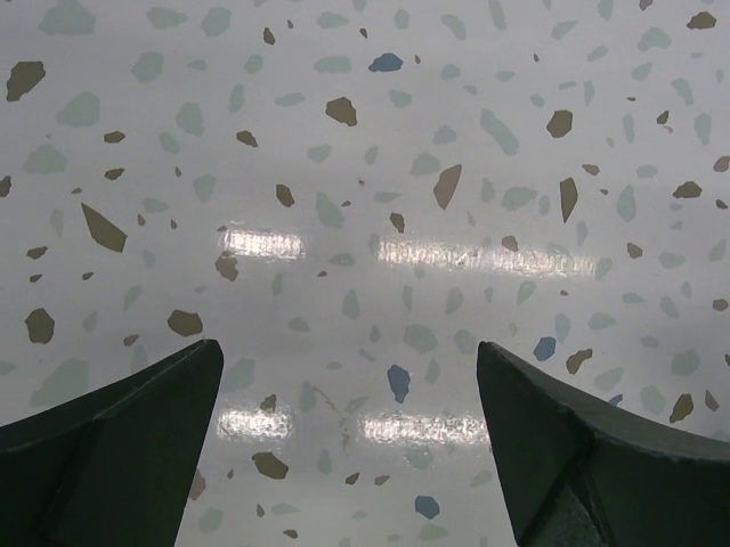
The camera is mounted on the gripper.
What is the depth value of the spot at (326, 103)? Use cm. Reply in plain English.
From the lens, the spot at (326, 103) is about 25.4 cm away.
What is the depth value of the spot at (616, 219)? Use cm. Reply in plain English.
From the lens, the spot at (616, 219) is about 26.8 cm away.
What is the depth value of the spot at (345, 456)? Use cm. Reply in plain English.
From the lens, the spot at (345, 456) is about 25.0 cm away.
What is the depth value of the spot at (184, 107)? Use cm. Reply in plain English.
From the lens, the spot at (184, 107) is about 24.6 cm away.
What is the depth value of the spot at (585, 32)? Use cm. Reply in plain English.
From the lens, the spot at (585, 32) is about 26.9 cm away.
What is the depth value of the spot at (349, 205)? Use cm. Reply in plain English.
From the lens, the spot at (349, 205) is about 25.4 cm away.
